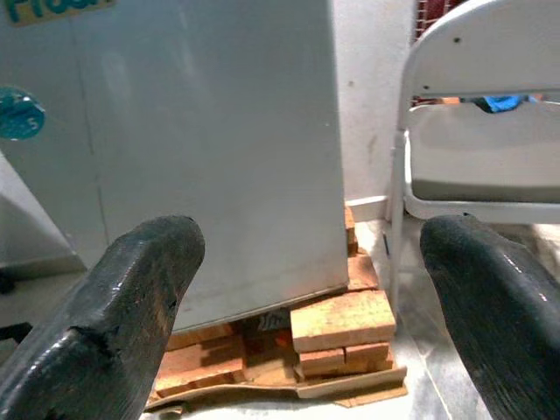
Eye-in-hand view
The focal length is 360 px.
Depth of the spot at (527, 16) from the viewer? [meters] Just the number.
0.432
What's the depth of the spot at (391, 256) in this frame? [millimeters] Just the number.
807
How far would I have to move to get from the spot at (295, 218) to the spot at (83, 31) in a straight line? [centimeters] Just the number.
39.9
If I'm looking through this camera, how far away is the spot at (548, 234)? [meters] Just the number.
1.053
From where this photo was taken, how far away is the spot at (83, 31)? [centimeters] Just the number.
38.9
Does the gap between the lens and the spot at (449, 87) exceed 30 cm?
Yes
